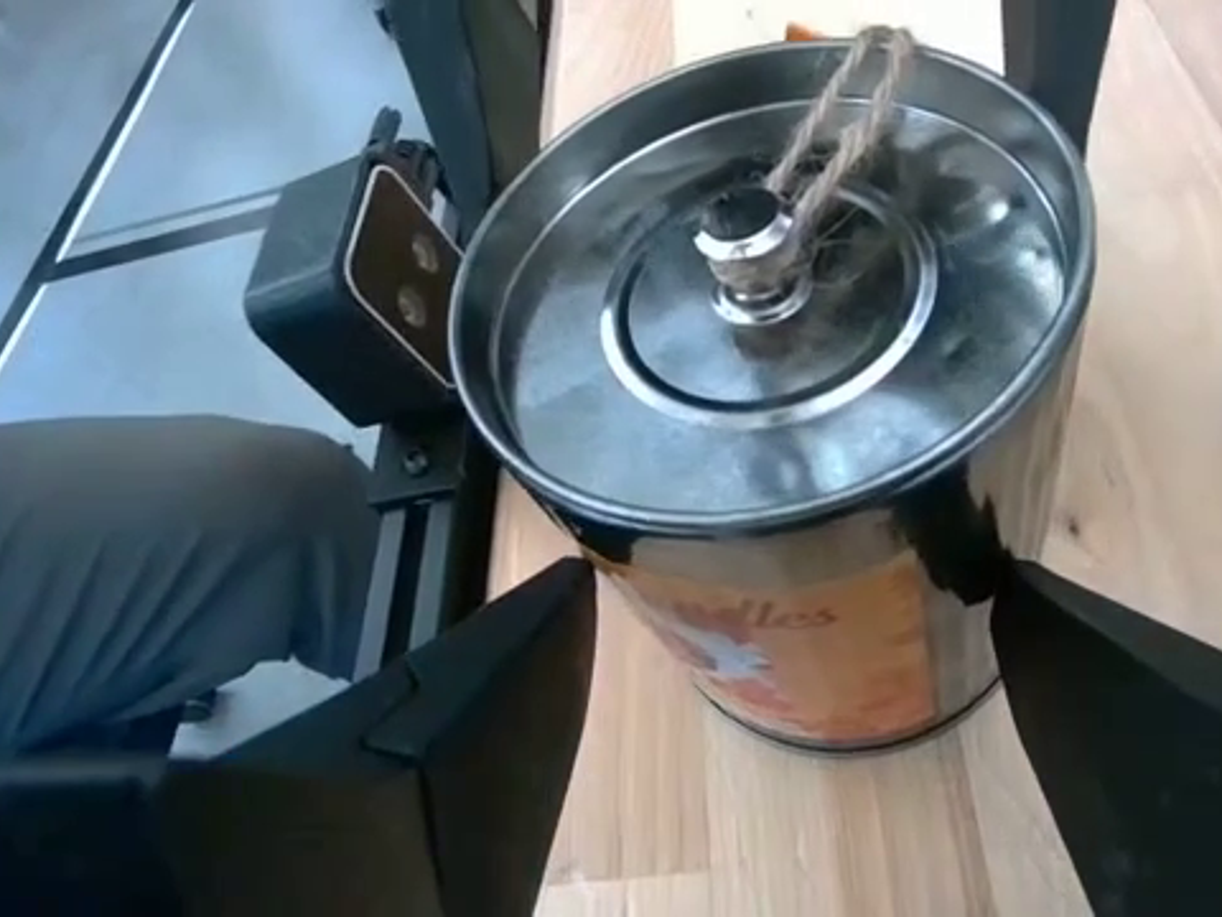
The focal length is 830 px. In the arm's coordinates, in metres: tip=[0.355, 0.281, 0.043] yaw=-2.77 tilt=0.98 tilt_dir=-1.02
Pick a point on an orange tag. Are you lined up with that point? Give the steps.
Orange tag: at (808, 658)
Going straight down, the gripper lands at: (806, 595)
Gap right in the picture ≈ 0.000 m
Gap up in the picture ≈ -0.009 m
Picture right, in the arm's axes = (cos(yaw), sin(yaw)) = (cos(-2.77), sin(-2.77)) = (-0.932, -0.363)
Picture up, in the arm's axes = (-sin(yaw), cos(yaw)) = (0.363, -0.932)
Move = gap right · picture right + gap up · picture up = 0.000 · (-0.932, -0.363) + (-0.009) · (0.363, -0.932) = (-0.003, 0.008) m
New position = tip + move = (0.355, 0.281) + (-0.003, 0.008) = (0.352, 0.289) m
Length of the move = √((-0.003)² + 0.008²) = 0.009 m
Lined up (within 0.02 m)? 0.009 < 0.02, so yes
